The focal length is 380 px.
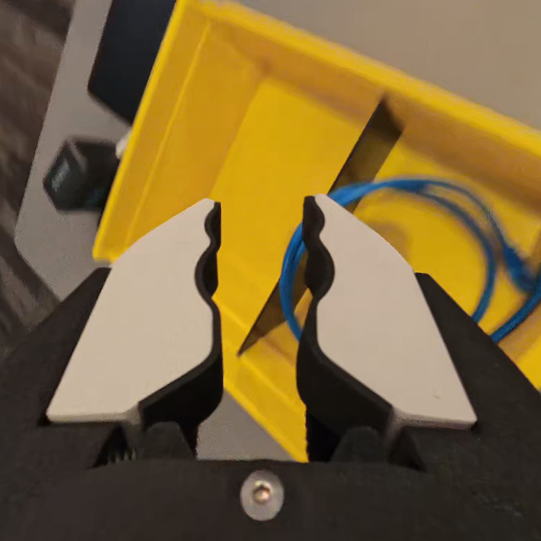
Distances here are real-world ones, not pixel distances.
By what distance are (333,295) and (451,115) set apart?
5.17 inches

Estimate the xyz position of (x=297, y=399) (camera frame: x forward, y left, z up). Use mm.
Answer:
(273, -18, -85)

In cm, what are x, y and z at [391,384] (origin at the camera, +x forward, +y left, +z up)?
(7.1, -2.1, -1.9)

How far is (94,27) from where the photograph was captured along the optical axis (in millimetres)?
404

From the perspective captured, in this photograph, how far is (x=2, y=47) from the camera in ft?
5.688

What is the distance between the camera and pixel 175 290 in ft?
0.288

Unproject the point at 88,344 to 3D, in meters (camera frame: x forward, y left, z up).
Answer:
(0.075, 0.035, -0.013)

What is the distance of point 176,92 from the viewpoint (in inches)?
10.30

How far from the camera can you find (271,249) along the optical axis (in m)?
0.341

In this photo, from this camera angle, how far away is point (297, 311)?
0.327 meters

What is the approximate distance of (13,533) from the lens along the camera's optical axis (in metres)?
0.049

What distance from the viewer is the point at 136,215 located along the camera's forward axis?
0.310m

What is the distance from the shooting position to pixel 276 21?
0.299m

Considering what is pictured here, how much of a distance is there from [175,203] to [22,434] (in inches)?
11.49
